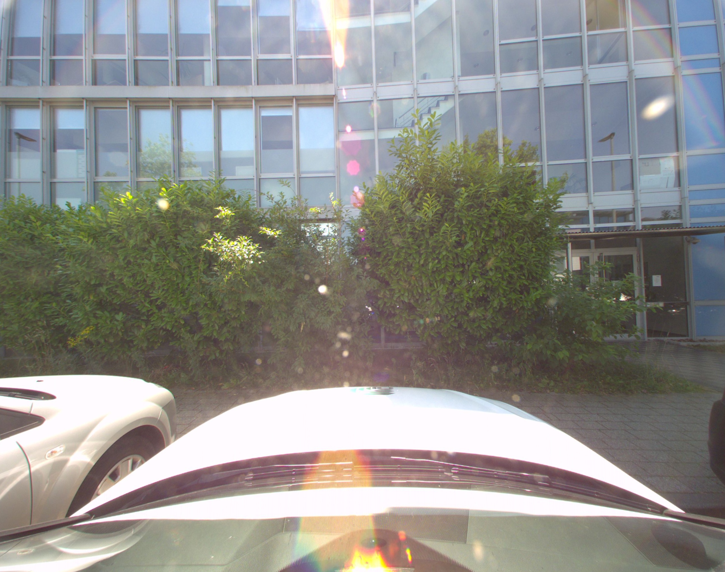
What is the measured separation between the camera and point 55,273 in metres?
4.60

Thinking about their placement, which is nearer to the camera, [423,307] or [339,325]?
[339,325]

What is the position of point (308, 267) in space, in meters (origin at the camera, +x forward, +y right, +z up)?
(4.27, -0.93, 0.25)

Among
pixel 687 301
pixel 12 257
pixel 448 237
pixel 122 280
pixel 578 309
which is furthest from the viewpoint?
pixel 687 301

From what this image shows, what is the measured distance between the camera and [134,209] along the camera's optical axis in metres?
3.85

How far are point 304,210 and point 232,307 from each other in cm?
188

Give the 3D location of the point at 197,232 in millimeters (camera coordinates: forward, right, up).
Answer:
(4065, -2553, 771)

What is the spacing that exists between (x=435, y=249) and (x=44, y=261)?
637 cm

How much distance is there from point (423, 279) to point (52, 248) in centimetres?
617

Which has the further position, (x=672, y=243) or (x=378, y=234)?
(x=672, y=243)

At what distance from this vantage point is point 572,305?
4198mm

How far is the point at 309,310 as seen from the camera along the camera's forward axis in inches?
141

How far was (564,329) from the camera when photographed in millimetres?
4406

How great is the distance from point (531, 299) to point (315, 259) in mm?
3201

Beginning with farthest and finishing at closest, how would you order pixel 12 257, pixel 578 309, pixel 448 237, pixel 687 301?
pixel 687 301 > pixel 12 257 > pixel 578 309 > pixel 448 237

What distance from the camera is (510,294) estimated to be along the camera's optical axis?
4.24 meters

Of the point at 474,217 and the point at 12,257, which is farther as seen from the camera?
the point at 12,257

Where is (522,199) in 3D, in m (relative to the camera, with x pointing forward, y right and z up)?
(4.00, 2.29, 1.24)

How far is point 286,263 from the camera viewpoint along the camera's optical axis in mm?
4105

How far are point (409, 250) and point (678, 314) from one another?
922cm

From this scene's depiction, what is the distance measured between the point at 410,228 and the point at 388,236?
33 cm

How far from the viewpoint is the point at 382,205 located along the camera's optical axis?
3743 mm

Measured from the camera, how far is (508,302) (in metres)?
3.86
